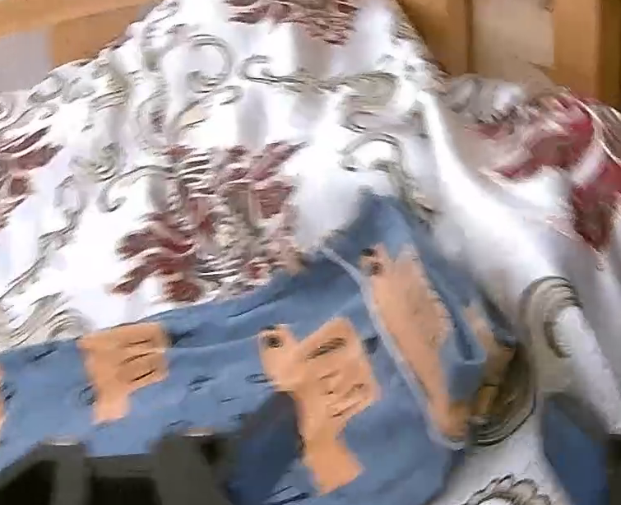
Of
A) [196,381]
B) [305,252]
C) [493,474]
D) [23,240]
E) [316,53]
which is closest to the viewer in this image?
[493,474]

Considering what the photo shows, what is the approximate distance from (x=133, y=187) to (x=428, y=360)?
331 mm

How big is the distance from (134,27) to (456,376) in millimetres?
633

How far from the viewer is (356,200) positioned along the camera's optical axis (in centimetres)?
30.4

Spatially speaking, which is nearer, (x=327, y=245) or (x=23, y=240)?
(x=327, y=245)

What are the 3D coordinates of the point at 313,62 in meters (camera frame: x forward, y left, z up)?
(0.518, 0.000, 0.163)

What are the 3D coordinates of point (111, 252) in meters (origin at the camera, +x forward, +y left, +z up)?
(0.386, 0.129, 0.000)

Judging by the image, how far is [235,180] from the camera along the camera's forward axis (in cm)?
39.5

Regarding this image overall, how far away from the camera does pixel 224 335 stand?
0.299 meters

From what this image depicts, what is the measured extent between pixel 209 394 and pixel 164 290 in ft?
0.293

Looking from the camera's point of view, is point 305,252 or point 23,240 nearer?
point 305,252

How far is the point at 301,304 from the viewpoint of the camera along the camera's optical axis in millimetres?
299

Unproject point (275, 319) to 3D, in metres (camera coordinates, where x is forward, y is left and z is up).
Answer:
(0.302, 0.018, -0.033)

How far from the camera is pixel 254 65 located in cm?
51.6

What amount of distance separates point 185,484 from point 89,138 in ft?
1.614

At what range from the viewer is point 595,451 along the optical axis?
0.274 feet

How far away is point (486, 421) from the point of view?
0.196 meters

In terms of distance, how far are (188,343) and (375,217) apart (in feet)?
0.357

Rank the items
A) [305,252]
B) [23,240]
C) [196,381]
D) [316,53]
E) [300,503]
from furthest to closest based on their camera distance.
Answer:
[316,53] → [23,240] → [305,252] → [196,381] → [300,503]

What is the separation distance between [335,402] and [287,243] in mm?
115

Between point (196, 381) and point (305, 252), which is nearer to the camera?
point (196, 381)

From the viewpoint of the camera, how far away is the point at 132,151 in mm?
511

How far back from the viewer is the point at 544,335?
0.547 ft
